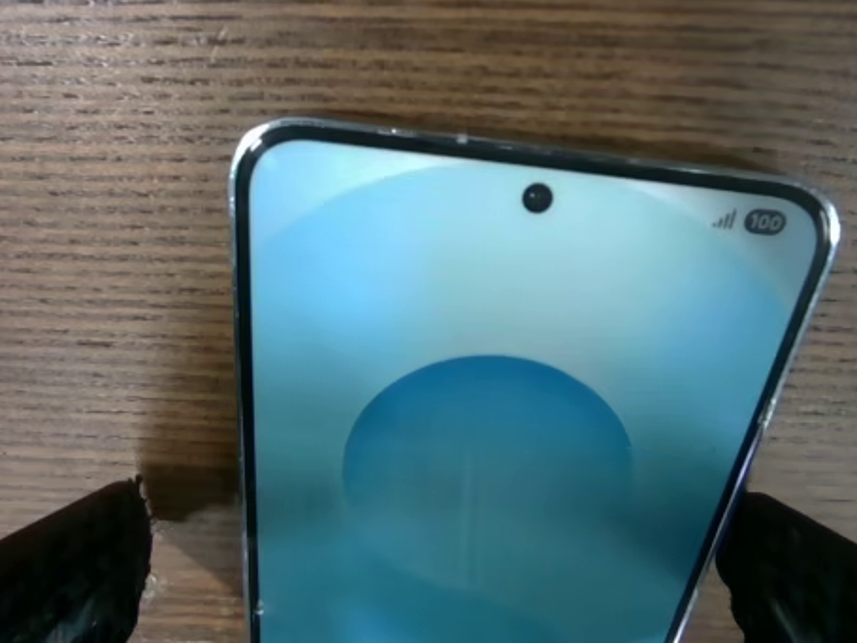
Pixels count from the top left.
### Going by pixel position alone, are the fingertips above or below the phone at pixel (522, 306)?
below

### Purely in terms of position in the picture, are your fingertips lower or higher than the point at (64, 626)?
higher

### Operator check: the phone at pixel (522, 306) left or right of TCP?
right

